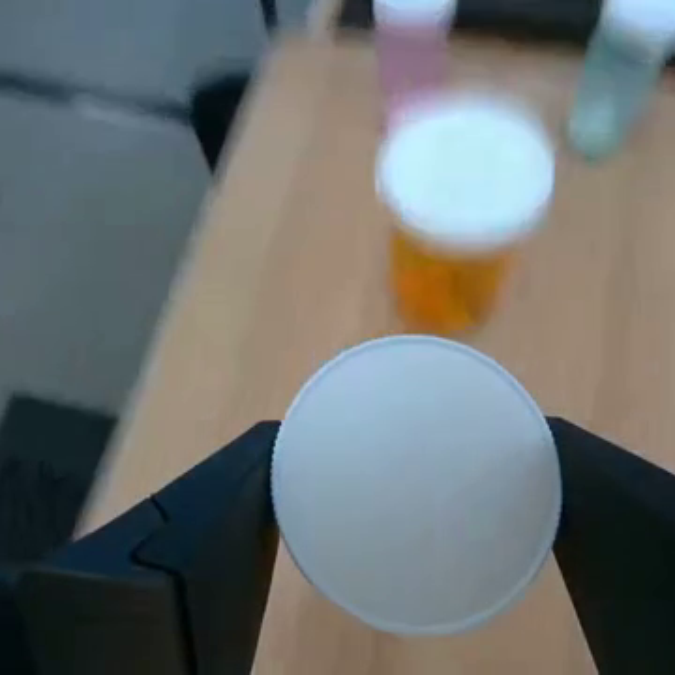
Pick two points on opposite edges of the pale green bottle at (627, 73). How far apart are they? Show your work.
Real size ≈ 2.5 cm
Edge pixels: (586, 59), (655, 83)
Apparent size = √((655 - 586)² + (83 - 59)²) = 73 px
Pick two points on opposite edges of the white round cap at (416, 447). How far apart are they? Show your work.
Real size ≈ 4.4 cm
Edge pixels: (416, 336), (416, 634)
Apparent size = 634 - 336 = 298 px
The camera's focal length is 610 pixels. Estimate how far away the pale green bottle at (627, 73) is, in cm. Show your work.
Depth = focal length × real size / apparent size = 610 × 2.5 / 73 = 20.9 cm
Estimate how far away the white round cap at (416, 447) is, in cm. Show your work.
Depth = focal length × real size / apparent size = 610 × 4.4 / 298 = 9.0 cm
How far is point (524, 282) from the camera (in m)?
0.211
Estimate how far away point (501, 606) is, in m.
0.087
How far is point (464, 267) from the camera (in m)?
0.163
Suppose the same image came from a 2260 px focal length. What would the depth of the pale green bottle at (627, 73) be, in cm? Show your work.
Depth = focal length × real size / apparent size = 2260 × 2.5 / 73 = 77.4 cm
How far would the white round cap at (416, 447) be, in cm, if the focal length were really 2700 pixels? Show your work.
Depth = focal length × real size / apparent size = 2700 × 4.4 / 298 = 39.9 cm
